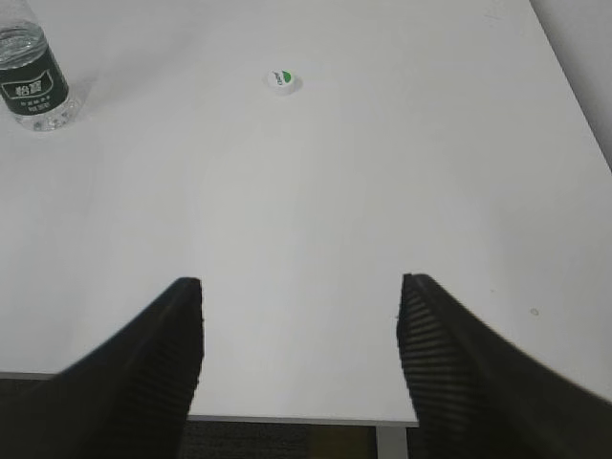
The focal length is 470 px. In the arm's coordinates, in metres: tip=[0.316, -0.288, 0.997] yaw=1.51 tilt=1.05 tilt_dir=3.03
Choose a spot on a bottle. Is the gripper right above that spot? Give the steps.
Bottle: at (39, 99)
Spot straight below the gripper: (271, 457)
Gap right in the picture ≈ -0.214 m
Gap up in the picture ≈ 0.283 m
Picture right, in the arm's axes = (cos(yaw), sin(yaw)) = (cos(1.51), sin(1.51)) = (0.061, 0.998)
Picture up, in the arm's axes = (-sin(yaw), cos(yaw)) = (-0.998, 0.061)
Move = gap right × picture right + gap up × picture up = -0.214 × (0.061, 0.998) + 0.283 × (-0.998, 0.061) = (-0.295, -0.196) m
New position = tip + move = (0.316, -0.288) + (-0.295, -0.196) = (0.021, -0.484) m
Distance to move = √((-0.295)² + (-0.196)²) = 0.354 m
Lined up (within 0.02 m)? 0.354 ≥ 0.02, so no
